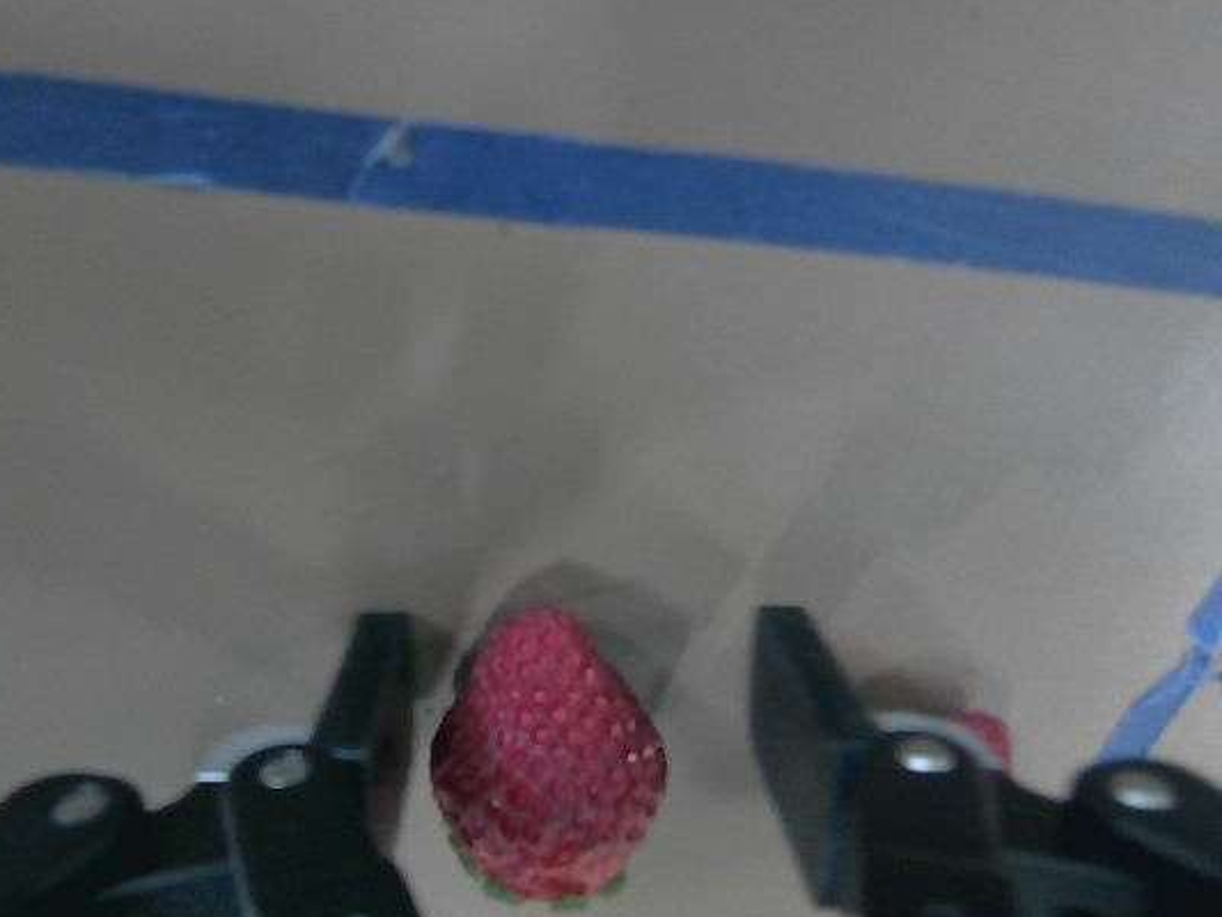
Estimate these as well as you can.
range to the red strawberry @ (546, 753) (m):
0.13
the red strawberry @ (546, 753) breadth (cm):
3
